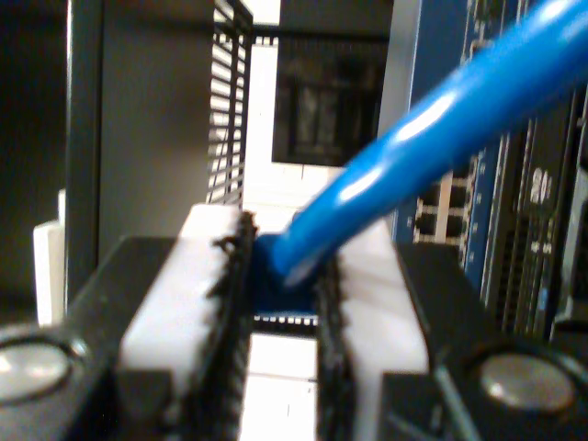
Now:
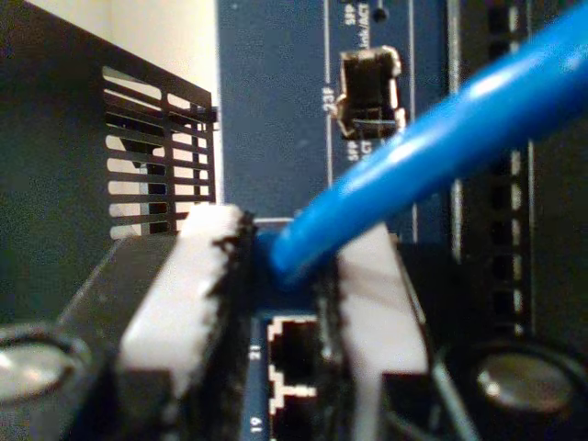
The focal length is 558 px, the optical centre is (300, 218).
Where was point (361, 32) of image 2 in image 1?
[480, 36]
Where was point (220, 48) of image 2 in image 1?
[419, 33]
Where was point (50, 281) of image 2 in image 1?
[187, 146]
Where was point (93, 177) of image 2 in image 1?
[205, 77]
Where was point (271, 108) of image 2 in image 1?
[437, 62]
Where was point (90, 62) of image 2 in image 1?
out of view
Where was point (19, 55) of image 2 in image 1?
out of view
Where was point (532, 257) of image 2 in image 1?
[535, 131]
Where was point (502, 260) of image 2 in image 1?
[523, 132]
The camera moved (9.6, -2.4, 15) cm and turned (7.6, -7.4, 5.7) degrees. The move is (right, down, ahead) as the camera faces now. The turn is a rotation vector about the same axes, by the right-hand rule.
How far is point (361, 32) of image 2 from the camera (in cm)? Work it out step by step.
Match in image 1: (480, 36)
Lens distortion: small
With the camera's turn undone = (480, 36) rotated by (-7.6, 7.4, -5.7) degrees = (539, 88)
Shift in x = 539 − 361 = 178 px
Pixels from centre = 539 − 300 = 239 px
Depth = (focal length × move right − pixels from centre × move ahead) ÷ shift = (558 × 9.6 − 239 × 15) ÷ 178 = (5356.8 − 3585) ÷ 178 = 1771.8 ÷ 178 = 10.0 cm
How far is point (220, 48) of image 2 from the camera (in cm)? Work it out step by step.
Match in image 1: (419, 33)
Lens distortion: small
With the camera's turn undone = (419, 33) rotated by (-7.6, 7.4, -5.7) degrees = (475, 93)
Shift in x = 475 − 220 = 255 px
Pixels from centre = 475 − 300 = 175 px
Depth = (focal length × move right − pixels from centre × move ahead) ÷ shift = (558 × 9.6 − 175 × 15) ÷ 255 = (5356.8 − 2625) ÷ 255 = 2731.8 ÷ 255 = 10.7 cm
